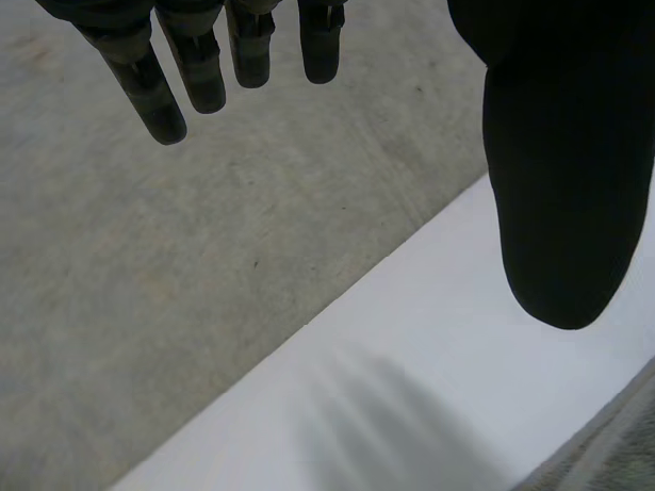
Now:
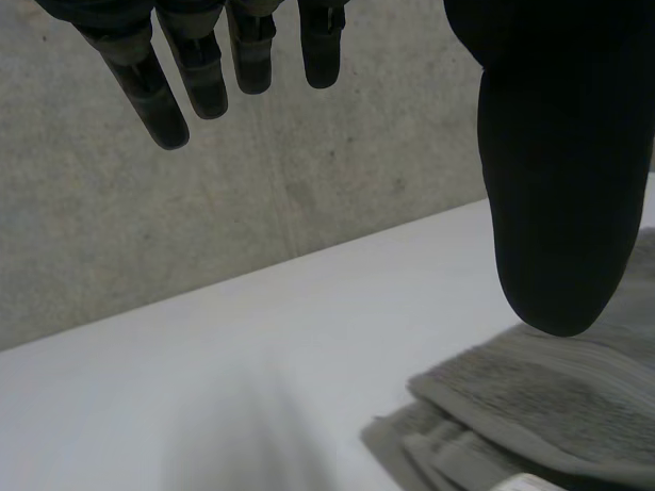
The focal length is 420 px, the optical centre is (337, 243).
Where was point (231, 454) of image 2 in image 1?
out of view
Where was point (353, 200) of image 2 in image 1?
[460, 135]
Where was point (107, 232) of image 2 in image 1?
[212, 276]
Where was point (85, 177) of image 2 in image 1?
[166, 222]
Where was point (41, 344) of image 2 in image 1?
[194, 427]
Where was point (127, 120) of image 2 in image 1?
[185, 139]
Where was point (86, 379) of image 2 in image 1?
[280, 456]
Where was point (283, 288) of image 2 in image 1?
[442, 260]
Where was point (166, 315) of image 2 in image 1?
[319, 344]
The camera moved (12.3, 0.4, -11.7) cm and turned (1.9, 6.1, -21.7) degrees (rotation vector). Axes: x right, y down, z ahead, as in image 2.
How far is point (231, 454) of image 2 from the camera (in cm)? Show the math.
Match in image 1: out of view, so can't triangulate
Depth by eye ≈ 29.6 cm
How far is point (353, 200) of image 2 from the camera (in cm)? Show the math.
Match in image 1: (460, 135)
Lens distortion: small
Without the rotation = (460, 135) rotated by (-1.9, -6.1, 21.7) degrees = (440, 195)
Shift in x = 440 − 353 = 87 px
Pixels from centre = 440 − 337 = 103 px
Depth = (focal length × move right − pixels from centre × move ahead) / shift = (420 × 12.3 − 103 × (-11.7)) / 87 = (5166 − (-1205.1)) / 87 = 6371.1 / 87 = 73.2 cm
